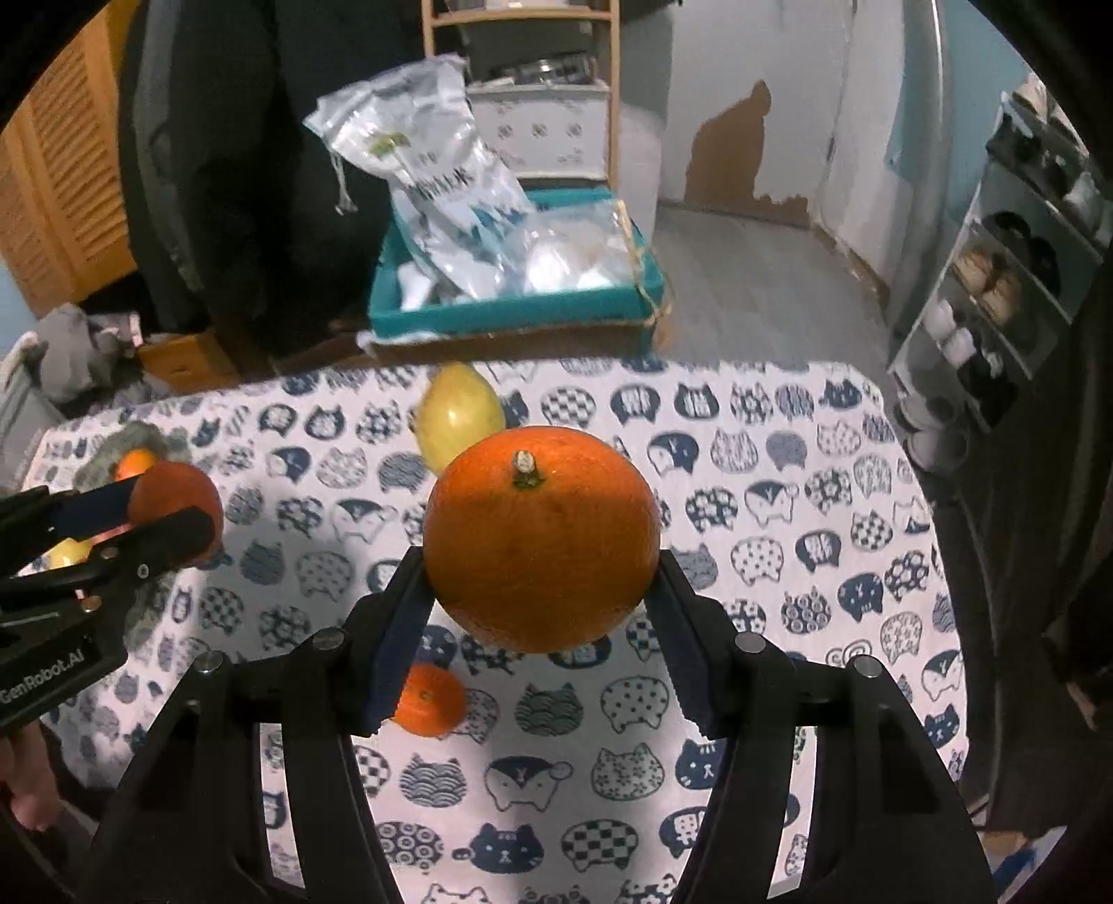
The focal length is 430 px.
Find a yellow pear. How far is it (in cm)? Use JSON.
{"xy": [461, 409], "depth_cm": 27.6}
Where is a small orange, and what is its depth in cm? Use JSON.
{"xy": [435, 701], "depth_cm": 19.8}
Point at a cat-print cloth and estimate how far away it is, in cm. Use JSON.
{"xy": [574, 783], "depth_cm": 19.1}
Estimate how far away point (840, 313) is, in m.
1.037
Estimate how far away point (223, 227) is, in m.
0.408
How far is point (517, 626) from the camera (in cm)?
9.1
